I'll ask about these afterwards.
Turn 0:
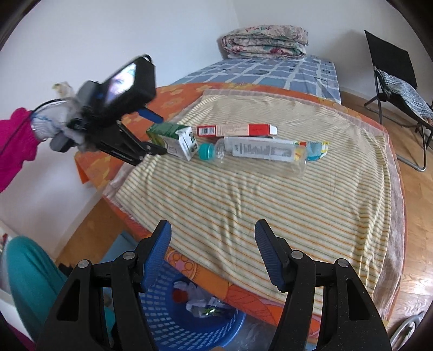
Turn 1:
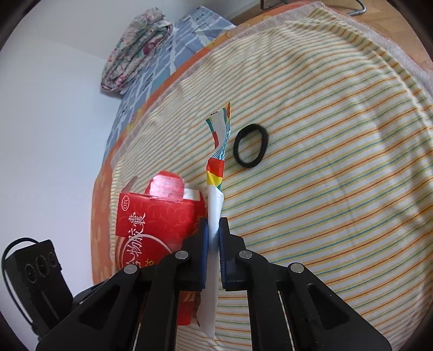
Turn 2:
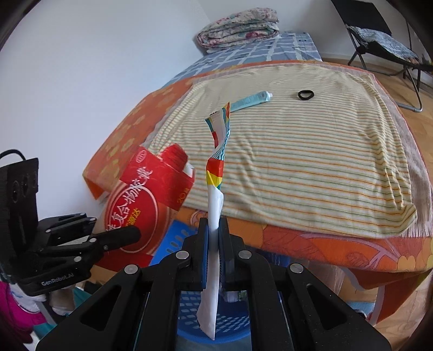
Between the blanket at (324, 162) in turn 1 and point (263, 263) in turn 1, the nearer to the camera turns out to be point (263, 263) in turn 1.
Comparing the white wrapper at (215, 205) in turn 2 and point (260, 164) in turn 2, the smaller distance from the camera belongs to the white wrapper at (215, 205) in turn 2.
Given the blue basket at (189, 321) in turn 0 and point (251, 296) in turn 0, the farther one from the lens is the blue basket at (189, 321) in turn 0.
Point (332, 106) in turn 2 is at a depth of 236 millimeters.
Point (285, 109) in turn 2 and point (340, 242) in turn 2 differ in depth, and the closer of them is point (340, 242) in turn 2.
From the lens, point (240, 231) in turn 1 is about 134 millimeters away.
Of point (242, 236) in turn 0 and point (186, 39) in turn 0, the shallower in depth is point (242, 236) in turn 0.
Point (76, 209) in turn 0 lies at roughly 686 millimeters from the camera.
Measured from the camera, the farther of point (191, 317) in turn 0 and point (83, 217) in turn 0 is point (83, 217) in turn 0.
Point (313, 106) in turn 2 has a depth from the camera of 255 millimeters.
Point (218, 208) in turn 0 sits 257 millimeters from the camera.
